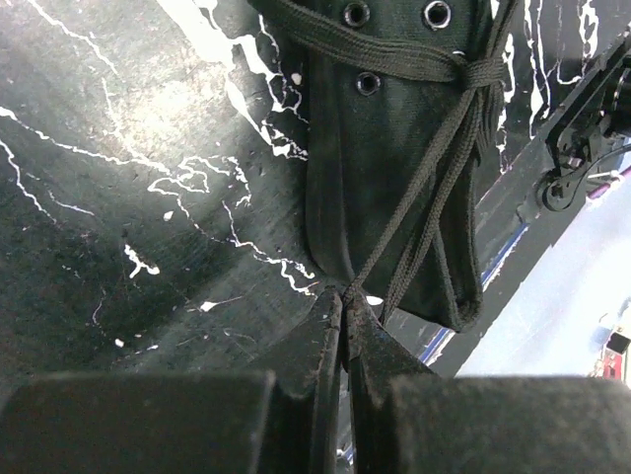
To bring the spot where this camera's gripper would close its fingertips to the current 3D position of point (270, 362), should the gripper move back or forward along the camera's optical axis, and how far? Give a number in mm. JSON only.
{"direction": "back", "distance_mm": 68}

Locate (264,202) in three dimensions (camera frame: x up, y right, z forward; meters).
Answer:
(0.014, -0.021, 0.180)

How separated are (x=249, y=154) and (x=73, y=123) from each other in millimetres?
59

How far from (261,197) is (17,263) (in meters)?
0.084

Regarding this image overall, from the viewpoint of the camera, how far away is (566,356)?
0.526m

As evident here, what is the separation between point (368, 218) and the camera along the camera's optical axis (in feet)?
0.531

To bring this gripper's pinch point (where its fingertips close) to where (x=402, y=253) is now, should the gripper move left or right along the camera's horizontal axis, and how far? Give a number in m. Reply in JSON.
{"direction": "right", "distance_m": 0.022}

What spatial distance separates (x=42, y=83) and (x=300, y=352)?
0.105 m

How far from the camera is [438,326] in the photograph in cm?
29.8

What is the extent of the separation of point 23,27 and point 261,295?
0.406 feet

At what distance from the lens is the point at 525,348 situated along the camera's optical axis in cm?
41.8

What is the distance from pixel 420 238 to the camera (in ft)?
0.490

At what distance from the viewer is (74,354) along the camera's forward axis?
0.154m

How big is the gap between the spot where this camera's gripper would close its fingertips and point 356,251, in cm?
2.7

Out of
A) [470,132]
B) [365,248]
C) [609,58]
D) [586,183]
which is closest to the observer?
[470,132]

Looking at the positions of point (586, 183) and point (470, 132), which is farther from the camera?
point (586, 183)

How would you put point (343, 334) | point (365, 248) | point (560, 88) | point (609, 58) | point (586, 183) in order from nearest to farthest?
1. point (343, 334)
2. point (365, 248)
3. point (560, 88)
4. point (609, 58)
5. point (586, 183)

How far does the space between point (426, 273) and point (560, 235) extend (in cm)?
29.4

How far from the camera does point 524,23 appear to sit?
0.807 feet

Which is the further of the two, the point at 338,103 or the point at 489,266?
the point at 489,266

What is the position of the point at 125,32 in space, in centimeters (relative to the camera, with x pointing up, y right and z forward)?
(6.1, -5.6, 13.1)

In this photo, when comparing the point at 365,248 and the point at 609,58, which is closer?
the point at 365,248

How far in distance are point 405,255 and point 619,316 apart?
0.679 meters

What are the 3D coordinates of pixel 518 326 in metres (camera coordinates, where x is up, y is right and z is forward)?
(-0.085, 0.193, 0.389)

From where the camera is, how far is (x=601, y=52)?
0.319 m

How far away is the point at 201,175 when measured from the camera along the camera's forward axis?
16.0 cm

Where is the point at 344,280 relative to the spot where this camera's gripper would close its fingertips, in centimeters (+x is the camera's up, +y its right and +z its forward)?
(-0.1, 0.4, 4.7)
